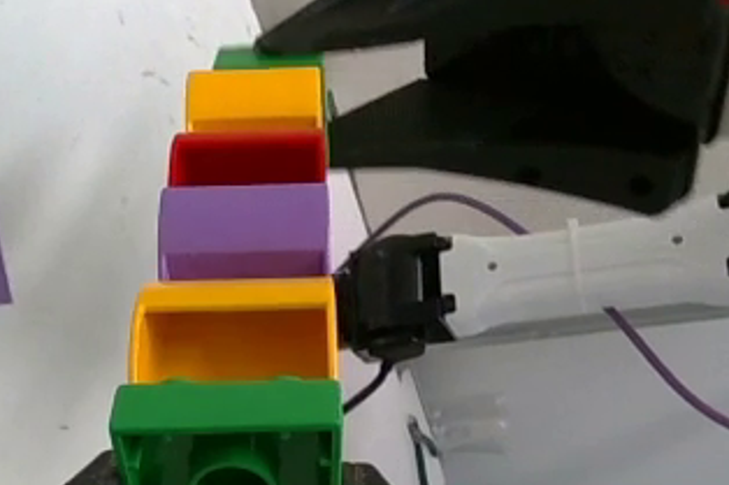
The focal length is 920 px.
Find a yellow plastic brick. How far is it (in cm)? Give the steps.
Position in the image: (198, 330)
Edges: (132, 332), (334, 328)
Span in pixels = √((334 − 132)² + (332 − 328)²) = 202 px
Actual span ≈ 3.2 cm
Distance = focal length × actual span / span in pixels = 920 × 3.2 / 202 = 14.6 cm
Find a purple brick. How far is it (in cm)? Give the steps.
Position in the image: (224, 233)
Edges: (158, 234), (327, 230)
Span in pixels = √((327 − 158)² + (234 − 230)²) = 169 px
Actual span ≈ 3.1 cm
Distance = focal length × actual span / span in pixels = 920 × 3.1 / 169 = 16.9 cm
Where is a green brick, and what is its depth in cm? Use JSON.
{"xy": [228, 465], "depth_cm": 12.9}
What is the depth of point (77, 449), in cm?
47.4
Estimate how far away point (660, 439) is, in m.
1.261
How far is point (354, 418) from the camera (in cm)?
91.7
